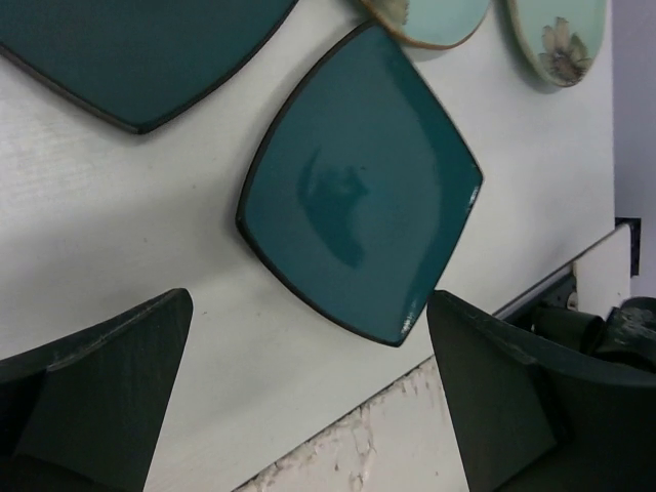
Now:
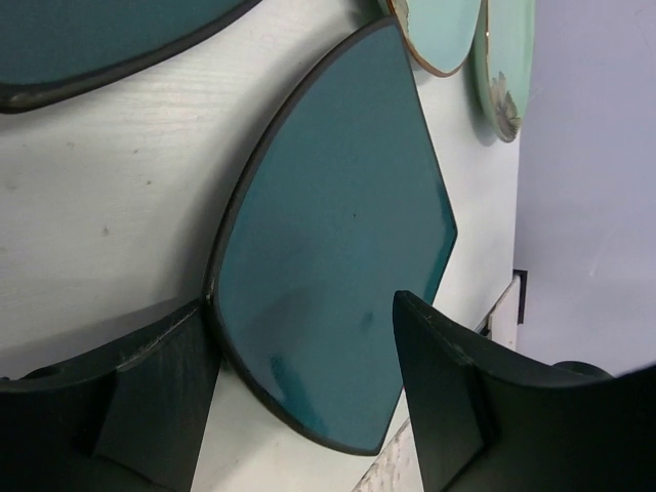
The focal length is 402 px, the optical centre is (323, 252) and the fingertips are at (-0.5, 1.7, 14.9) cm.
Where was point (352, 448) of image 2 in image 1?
[371, 335]
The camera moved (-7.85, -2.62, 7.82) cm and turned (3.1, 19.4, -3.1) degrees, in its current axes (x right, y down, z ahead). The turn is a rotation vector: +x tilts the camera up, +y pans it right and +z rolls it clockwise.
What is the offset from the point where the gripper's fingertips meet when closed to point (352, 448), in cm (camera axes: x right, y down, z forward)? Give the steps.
In image 1: (371, 335)
Lens distortion: small
With the camera's turn undone = (371, 335) rotated by (-3.1, -19.4, 3.1) degrees = (228, 359)
Disparity in x = 228 − 352 = -124 px
Pixels from centre = 228 − 323 = -95 px
Depth = (focal length × move right − pixels from centre × move ahead) / disparity = (402 × (-7.85) − (-95) × 7.82) / (-124) = (-3155.7 − (-742.9)) / (-124) = -2412.8 / (-124) = 19.5 cm
Right of the camera = (x − centre x) × depth / focal length = (352 − 323) × 19.5 / 402 = 1.4 cm
Down from the camera = (y − centre y) × depth / focal length = (448 − 252) × 19.5 / 402 = 9.5 cm
Offset = (right, down, depth) − fingertips = (1.4, 9.5, 19.5) − (-0.5, 1.7, 14.9) = (1.9, 7.8, 4.6) cm
Would the fingertips close on that exact spot? no
